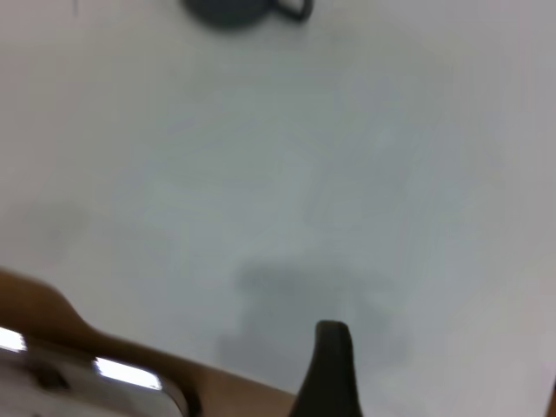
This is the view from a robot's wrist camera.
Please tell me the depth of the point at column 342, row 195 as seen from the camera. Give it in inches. 19.5 inches
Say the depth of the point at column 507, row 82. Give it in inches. 20.8 inches
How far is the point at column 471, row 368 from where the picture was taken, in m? 0.493 metres
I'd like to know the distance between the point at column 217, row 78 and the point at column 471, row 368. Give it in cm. 35.8 centimetres
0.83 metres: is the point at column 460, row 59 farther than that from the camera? no
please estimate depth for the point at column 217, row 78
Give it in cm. 49.3 centimetres
